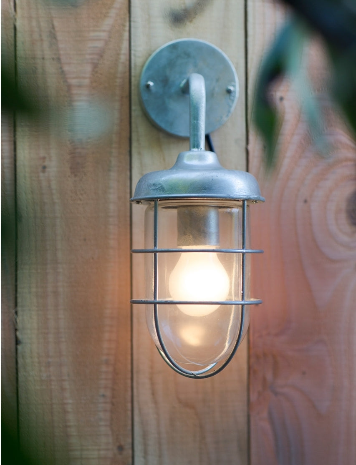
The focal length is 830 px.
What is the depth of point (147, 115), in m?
0.96
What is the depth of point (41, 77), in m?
0.96
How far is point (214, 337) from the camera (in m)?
0.82
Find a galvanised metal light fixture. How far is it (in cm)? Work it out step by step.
Pixel: (194, 215)
Edge pixels: (187, 39), (201, 376)
Size in the image = √((201 − 187)² + (376 − 39)²) = 337 px
Real size ≈ 33.6 cm
Depth = focal length × real size ÷ size in the image = 830 × 33.6 ÷ 337 = 82.8 cm
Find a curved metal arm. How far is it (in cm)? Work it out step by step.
Pixel: (196, 109)
Edge pixels: (194, 72), (198, 149)
Size in the image = √((198 − 194)² + (149 − 72)²) = 77 px
Real size ≈ 7.9 cm
Depth = focal length × real size ÷ size in the image = 830 × 7.9 ÷ 77 = 85.2 cm
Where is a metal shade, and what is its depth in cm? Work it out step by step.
Pixel: (198, 181)
Edge pixels: (138, 182), (256, 181)
Size in the image = √((256 − 138)² + (182 − 181)²) = 118 px
Real size ≈ 11.4 cm
Depth = focal length × real size ÷ size in the image = 830 × 11.4 ÷ 118 = 80.2 cm
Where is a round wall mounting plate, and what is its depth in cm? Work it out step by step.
Pixel: (176, 75)
Edge pixels: (140, 96), (235, 73)
Size in the image = √((235 − 140)² + (96 − 73)²) = 98 px
Real size ≈ 11.2 cm
Depth = focal length × real size ÷ size in the image = 830 × 11.2 ÷ 98 = 94.9 cm
